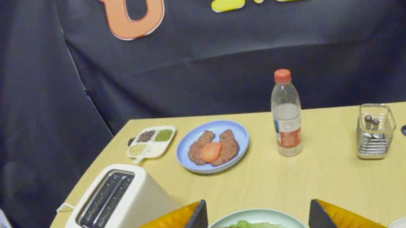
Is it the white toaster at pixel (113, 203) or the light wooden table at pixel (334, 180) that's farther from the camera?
light wooden table

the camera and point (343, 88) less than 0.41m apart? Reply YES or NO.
NO

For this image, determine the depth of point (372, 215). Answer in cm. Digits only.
24.9

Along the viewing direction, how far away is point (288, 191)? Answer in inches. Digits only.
15.1

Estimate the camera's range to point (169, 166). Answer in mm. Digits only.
584

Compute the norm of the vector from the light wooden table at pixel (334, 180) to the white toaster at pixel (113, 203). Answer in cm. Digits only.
41.9

